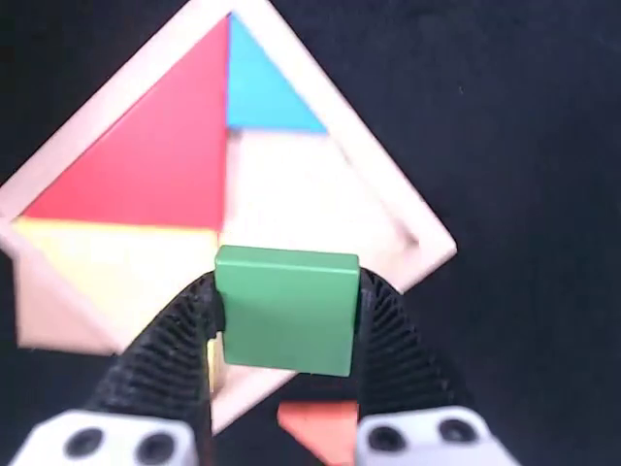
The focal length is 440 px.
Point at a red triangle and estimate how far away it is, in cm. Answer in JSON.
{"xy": [160, 155], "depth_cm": 15.4}
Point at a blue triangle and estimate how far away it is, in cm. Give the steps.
Position in the image: (262, 92)
Endpoints: (227, 114), (280, 72)
Size in the image = √((280 − 227)² + (114 − 72)²) = 68 px
Physical size ≈ 2.3 cm
Distance = focal length × physical size ÷ size in the image = 440 × 2.3 ÷ 68 = 14.9 cm
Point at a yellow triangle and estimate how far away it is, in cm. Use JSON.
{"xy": [112, 272], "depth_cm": 16.3}
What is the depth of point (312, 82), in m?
0.15
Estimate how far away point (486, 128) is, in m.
0.16
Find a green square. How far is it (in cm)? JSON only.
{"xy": [286, 316], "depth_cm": 12.3}
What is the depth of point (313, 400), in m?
0.19
